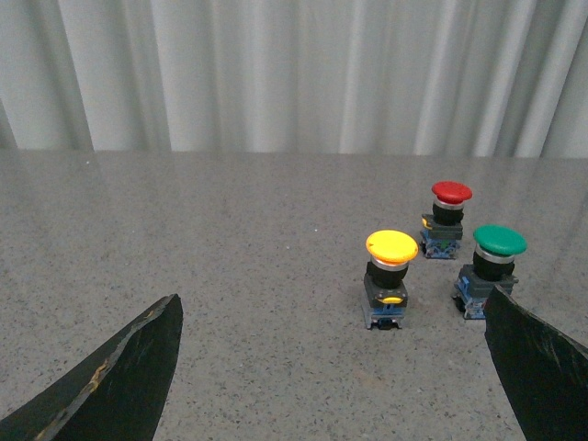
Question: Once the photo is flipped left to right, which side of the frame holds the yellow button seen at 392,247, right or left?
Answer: left

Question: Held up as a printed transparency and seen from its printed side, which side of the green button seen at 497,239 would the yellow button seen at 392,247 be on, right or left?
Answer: left

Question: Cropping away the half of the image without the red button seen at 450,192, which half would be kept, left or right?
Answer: right

